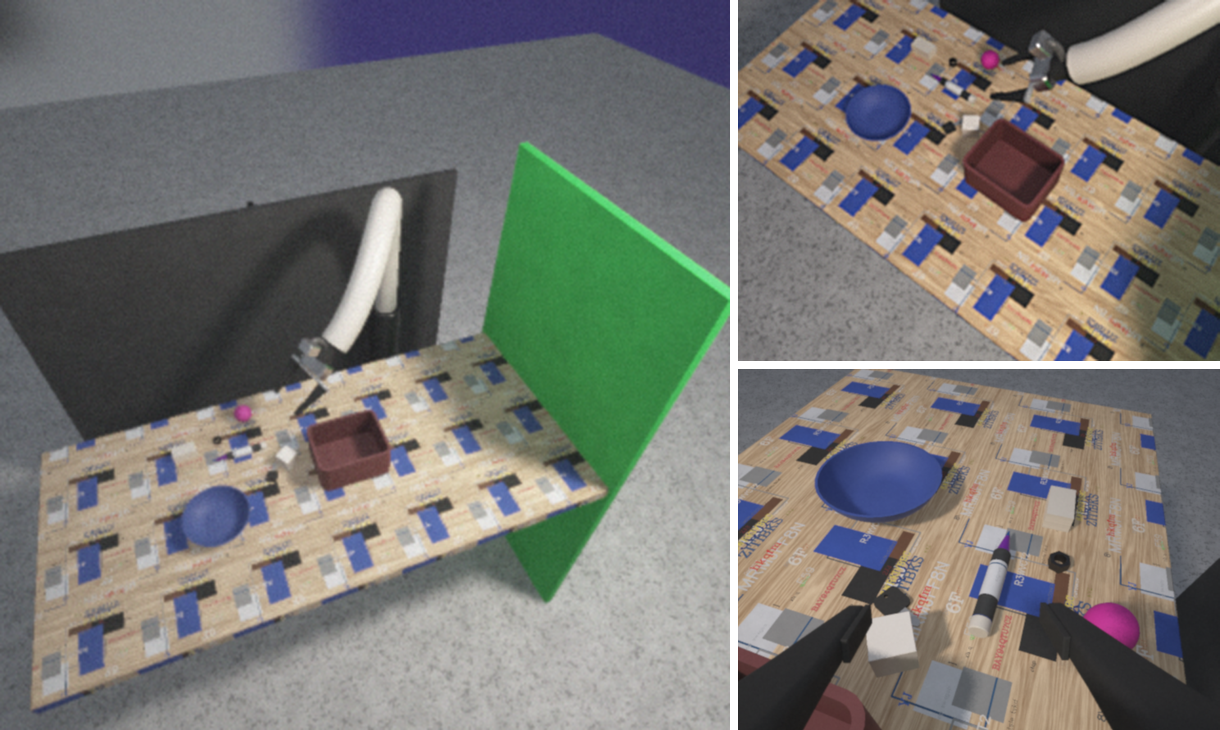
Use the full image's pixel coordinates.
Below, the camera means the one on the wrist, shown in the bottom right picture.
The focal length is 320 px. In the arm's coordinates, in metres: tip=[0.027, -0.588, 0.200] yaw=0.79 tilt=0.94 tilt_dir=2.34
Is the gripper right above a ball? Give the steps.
Ball: pixel (1115, 622)
Going straight down, the gripper lands at: (950, 703)
Offset right in the image ≈ 0.122 m
Offset up in the image ≈ 0.046 m
Image right, in the arm's axes = (cos(yaw), sin(yaw)) = (cos(0.79), sin(0.79)) = (0.704, 0.710)
Image up, in the arm's axes = (-sin(yaw), cos(yaw)) = (-0.710, 0.704)
Move = offset right · image right + offset up · image up = 0.122 · (0.704, 0.710) + 0.046 · (-0.710, 0.704) = (0.053, 0.119) m
New position = tip + move = (0.027, -0.588) + (0.053, 0.119) = (0.080, -0.469) m
Distance to move = √(0.053² + 0.119²) = 0.130 m
Lined up (within 0.02 m)? 0.130 ≥ 0.02, so no
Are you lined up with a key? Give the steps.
Key: pixel (895, 604)
Going straight down, the gripper lands at: (950, 703)
Offset right in the image ≈ -0.051 m
Offset up in the image ≈ 0.084 m
Image right, in the arm's axes = (cos(yaw), sin(yaw)) = (cos(0.79), sin(0.79)) = (0.704, 0.710)
Image up, in the arm's axes = (-sin(yaw), cos(yaw)) = (-0.710, 0.704)
Move = offset right · image right + offset up · image up = -0.051 · (0.704, 0.710) + 0.084 · (-0.710, 0.704) = (-0.096, 0.023) m
New position = tip + move = (0.027, -0.588) + (-0.096, 0.023) = (-0.069, -0.565) m
Distance to move = √((-0.096)² + 0.023²) = 0.099 m
Lined up (within 0.02 m)? 0.099 ≥ 0.02, so no
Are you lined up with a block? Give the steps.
Block: pixel (891, 645)
Going straight down, the gripper lands at: (950, 703)
Offset right in the image ≈ -0.043 m
Offset up in the image ≈ 0.031 m
Image right, in the arm's axes = (cos(yaw), sin(yaw)) = (cos(0.79), sin(0.79)) = (0.704, 0.710)
Image up, in the arm's axes = (-sin(yaw), cos(yaw)) = (-0.710, 0.704)
Move = offset right · image right + offset up · image up = -0.043 · (0.704, 0.710) + 0.031 · (-0.710, 0.704) = (-0.052, -0.009) m
New position = tip + move = (0.027, -0.588) + (-0.052, -0.009) = (-0.025, -0.597) m
Distance to move = √((-0.052)² + (-0.009)²) = 0.053 m
Lined up (within 0.02 m)? 0.053 ≥ 0.02, so no
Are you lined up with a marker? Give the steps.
Marker: pixel (991, 590)
Going straight down, the gripper lands at: (950, 703)
Offset right in the image ≈ 0.034 m
Offset up in the image ≈ 0.089 m
Image right, in the arm's axes = (cos(yaw), sin(yaw)) = (cos(0.79), sin(0.79)) = (0.704, 0.710)
Image up, in the arm's axes = (-sin(yaw), cos(yaw)) = (-0.710, 0.704)
Move = offset right · image right + offset up · image up = 0.034 · (0.704, 0.710) + 0.089 · (-0.710, 0.704) = (-0.039, 0.087) m
New position = tip + move = (0.027, -0.588) + (-0.039, 0.087) = (-0.012, -0.501) m
Distance to move = √((-0.039)² + 0.087²) = 0.095 m
Lined up (within 0.02 m)? 0.095 ≥ 0.02, so no
